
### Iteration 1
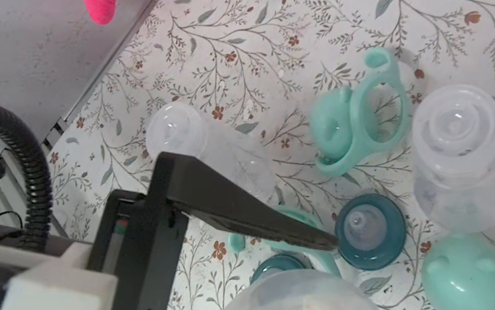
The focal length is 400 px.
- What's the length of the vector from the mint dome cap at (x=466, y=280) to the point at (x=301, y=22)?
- Approx. 347 mm
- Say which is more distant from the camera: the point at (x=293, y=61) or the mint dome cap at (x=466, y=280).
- The point at (x=293, y=61)
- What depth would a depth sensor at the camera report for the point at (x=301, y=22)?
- Approx. 501 mm

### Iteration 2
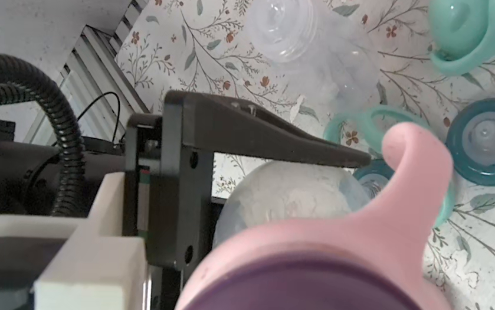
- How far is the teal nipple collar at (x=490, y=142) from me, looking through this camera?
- Approx. 285 mm
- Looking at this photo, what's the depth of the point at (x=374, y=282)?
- Approx. 75 mm

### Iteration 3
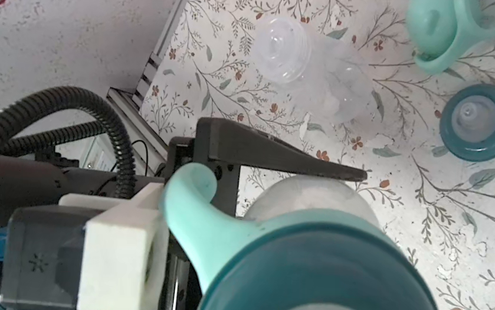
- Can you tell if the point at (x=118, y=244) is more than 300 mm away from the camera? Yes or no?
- No
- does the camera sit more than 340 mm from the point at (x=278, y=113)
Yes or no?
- Yes
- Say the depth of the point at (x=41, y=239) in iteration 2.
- Approx. 127 mm
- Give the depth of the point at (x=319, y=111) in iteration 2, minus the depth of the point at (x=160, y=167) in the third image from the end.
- 243 mm
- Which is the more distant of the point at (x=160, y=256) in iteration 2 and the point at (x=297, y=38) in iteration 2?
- The point at (x=297, y=38) in iteration 2
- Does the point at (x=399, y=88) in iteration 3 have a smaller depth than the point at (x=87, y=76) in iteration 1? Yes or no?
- Yes
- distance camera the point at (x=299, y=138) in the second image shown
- Approx. 185 mm
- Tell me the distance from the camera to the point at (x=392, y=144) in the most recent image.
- Approx. 404 mm
